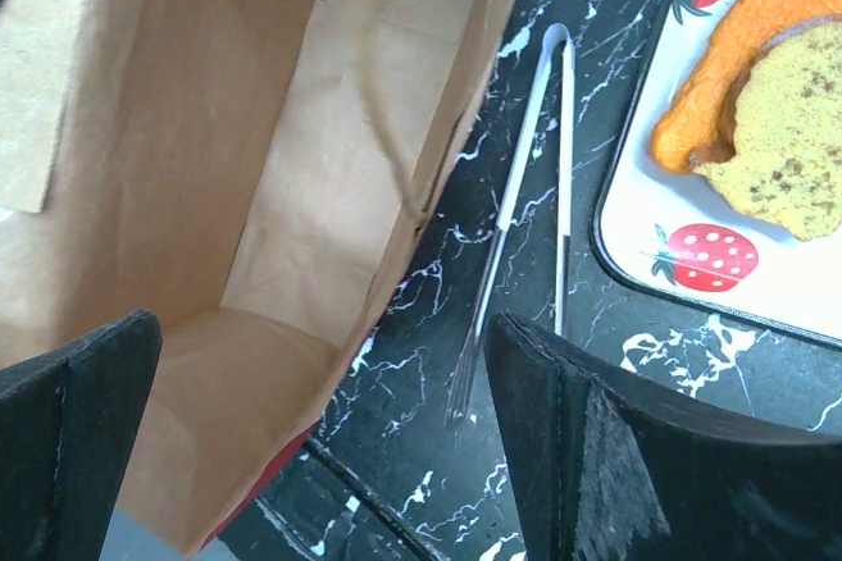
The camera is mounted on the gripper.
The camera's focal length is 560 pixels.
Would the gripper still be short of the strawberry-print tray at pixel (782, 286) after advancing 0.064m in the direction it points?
yep
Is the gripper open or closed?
The gripper is open, with a wide gap between its two dark fingers.
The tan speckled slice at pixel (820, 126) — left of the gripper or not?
nope
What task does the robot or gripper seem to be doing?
It seems to be packing bread-like food into a paper bag, perhaps using the tongs.
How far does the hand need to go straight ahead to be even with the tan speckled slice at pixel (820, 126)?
0.156m ahead.
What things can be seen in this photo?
Paper bag, tongs, printed tray, bread-like food pieces, dark marbled surface, gripper fingers
